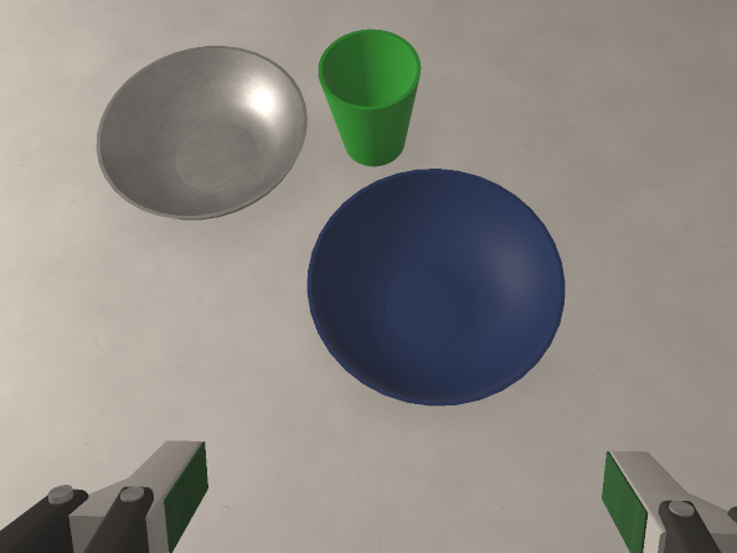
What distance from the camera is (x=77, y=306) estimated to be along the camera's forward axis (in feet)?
1.61

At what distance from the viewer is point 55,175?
54.2 cm

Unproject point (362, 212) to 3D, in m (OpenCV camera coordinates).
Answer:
(-0.004, -0.050, 0.463)

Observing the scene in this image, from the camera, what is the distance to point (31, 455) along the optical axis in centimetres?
44.4

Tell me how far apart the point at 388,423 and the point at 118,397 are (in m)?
0.21

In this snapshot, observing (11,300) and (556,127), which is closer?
(11,300)

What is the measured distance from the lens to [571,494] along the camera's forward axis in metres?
0.41

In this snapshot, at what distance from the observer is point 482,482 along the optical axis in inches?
16.46

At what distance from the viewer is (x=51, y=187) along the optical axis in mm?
537

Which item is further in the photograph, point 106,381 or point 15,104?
point 15,104

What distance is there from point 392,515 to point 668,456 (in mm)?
201

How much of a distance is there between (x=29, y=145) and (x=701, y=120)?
2.016 ft

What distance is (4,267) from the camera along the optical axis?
50.8cm

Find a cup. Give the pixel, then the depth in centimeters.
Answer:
(371, 82), 51.2 centimeters

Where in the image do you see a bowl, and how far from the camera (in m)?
[436,287], 0.475 m

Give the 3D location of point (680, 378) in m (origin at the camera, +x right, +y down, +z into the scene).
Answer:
(0.235, 0.077, 0.439)

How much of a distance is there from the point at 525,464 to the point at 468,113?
1.024 ft

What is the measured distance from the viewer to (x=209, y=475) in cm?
43.1

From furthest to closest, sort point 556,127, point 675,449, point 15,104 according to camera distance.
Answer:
point 15,104 > point 556,127 > point 675,449
